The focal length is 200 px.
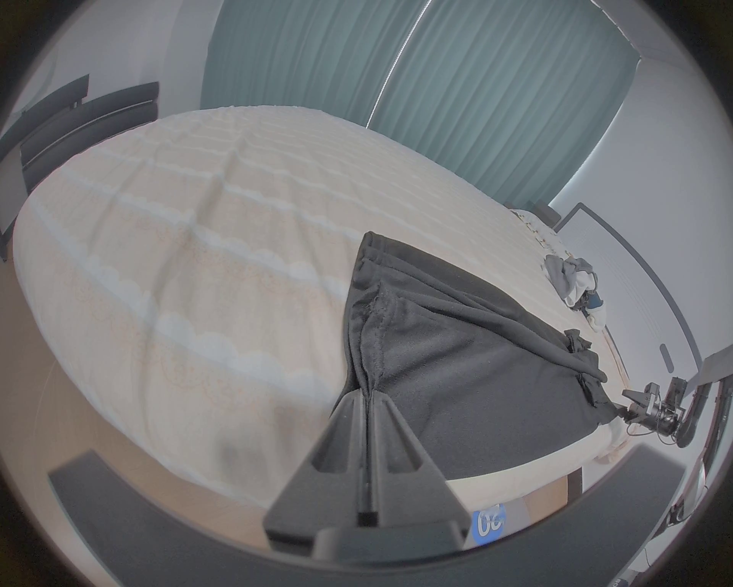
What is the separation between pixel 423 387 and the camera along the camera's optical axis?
0.386 feet

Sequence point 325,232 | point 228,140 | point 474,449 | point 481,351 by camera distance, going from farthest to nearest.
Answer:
point 228,140, point 325,232, point 481,351, point 474,449

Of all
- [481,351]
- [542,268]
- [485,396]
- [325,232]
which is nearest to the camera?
[485,396]

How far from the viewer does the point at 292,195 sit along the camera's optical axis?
20.4cm

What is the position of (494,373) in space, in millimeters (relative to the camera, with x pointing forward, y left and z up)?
(150, -114, -71)

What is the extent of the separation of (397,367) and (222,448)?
10.5 cm

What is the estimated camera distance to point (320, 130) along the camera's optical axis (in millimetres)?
488

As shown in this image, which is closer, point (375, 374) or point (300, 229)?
point (375, 374)

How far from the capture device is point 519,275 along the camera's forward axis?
0.359 meters

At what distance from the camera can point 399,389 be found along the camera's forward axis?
0.363 ft

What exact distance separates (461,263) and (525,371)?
0.160 m

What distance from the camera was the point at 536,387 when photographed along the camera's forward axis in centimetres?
16.0

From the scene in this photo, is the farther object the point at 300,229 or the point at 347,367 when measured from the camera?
the point at 300,229

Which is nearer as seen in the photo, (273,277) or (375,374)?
(375,374)

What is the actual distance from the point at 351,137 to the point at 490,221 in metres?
0.534

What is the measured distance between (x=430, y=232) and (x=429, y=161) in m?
0.909

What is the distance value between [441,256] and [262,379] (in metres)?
0.239

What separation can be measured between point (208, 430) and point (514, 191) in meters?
2.110

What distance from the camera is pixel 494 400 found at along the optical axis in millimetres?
133

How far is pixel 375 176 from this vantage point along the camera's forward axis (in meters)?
0.347

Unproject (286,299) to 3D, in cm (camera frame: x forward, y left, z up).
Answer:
(12.9, 5.4, -0.4)

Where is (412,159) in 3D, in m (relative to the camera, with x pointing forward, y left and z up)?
(0.698, -0.189, 0.541)

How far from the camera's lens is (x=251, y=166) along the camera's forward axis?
0.211 m
